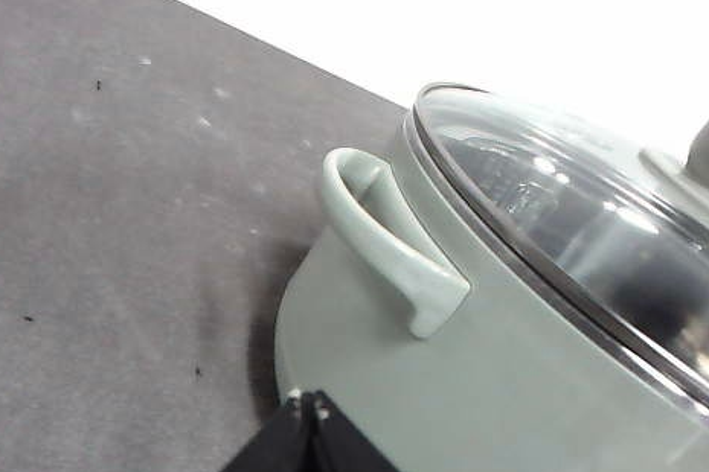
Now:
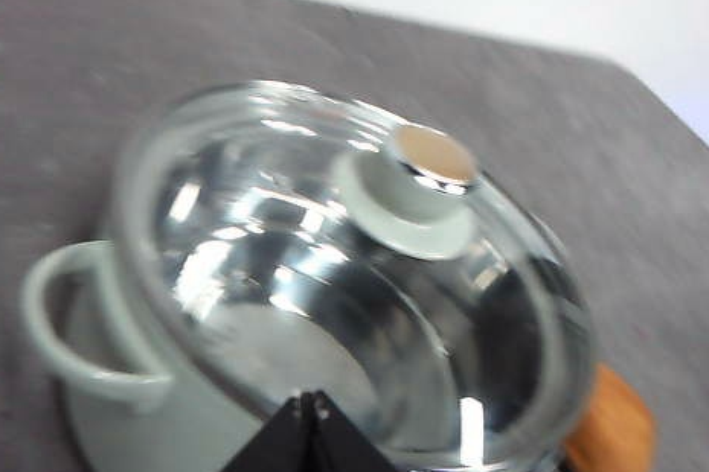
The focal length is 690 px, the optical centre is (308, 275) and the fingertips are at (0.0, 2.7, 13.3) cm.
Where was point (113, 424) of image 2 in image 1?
[369, 352]
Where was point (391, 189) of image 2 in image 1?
out of view
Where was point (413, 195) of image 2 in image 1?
out of view
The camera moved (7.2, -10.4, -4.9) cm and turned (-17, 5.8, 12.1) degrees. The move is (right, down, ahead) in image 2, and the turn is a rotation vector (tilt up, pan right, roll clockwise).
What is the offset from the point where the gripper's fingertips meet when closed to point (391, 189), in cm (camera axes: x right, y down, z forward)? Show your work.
In image 1: out of view, so can't triangulate
Depth by eye ≈ 28.8 cm
Right of the camera = (x - centre x) × depth / focal length = (391 - 308) × 28.8 / 690 = 3.5 cm
Down from the camera = (y - centre y) × depth / focal length = (189 - 275) × 28.8 / 690 = -3.6 cm
From the fingertips = (right, down, depth) - fingertips = (3.5, -3.6, 28.8) - (0.0, 2.7, 13.3) = (3.5, -6.3, 15.5) cm
Is that point where the fingertips would close? no
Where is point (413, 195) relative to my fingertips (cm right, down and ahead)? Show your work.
In image 1: out of view, so can't triangulate
Depth by eye ≈ 28.2 cm
Right of the camera = (x - centre x) × depth / focal length = (413 - 308) × 28.2 / 690 = 4.3 cm
Down from the camera = (y - centre y) × depth / focal length = (195 - 275) × 28.2 / 690 = -3.3 cm
From the fingertips = (right, down, depth) - fingertips = (4.3, -3.3, 28.2) - (0.0, 2.7, 13.3) = (4.3, -6.0, 14.9) cm
Is that point where the fingertips would close? no
